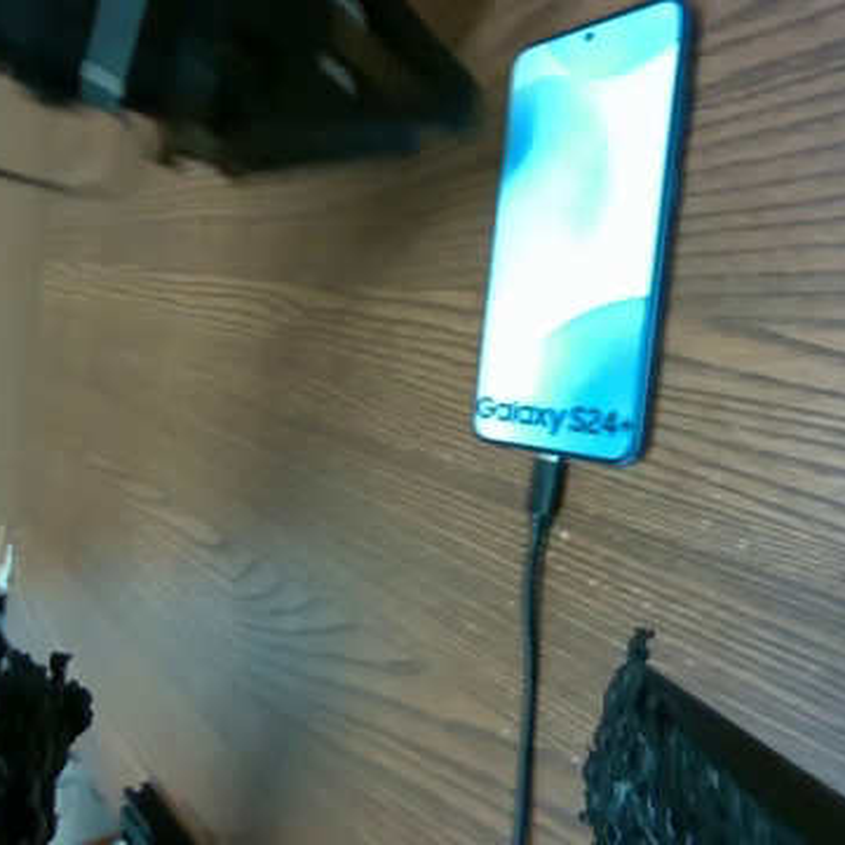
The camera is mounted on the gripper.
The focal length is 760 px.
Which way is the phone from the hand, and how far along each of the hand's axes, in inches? right by 3.5 inches, up by 1.1 inches, forward by 8.3 inches
